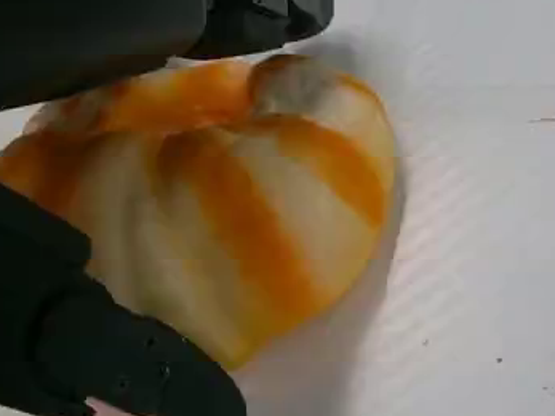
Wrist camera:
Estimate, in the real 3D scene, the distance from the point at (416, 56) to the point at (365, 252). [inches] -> It's about 3.0 inches.
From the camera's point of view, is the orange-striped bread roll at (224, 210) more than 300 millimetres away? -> no
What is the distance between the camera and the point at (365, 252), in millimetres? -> Somewhere near 148 millimetres.
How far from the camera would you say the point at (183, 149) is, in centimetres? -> 13.8 centimetres, roughly.
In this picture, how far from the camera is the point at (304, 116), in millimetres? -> Estimated at 149 millimetres.
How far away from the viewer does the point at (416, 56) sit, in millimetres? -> Its depth is about 194 millimetres.
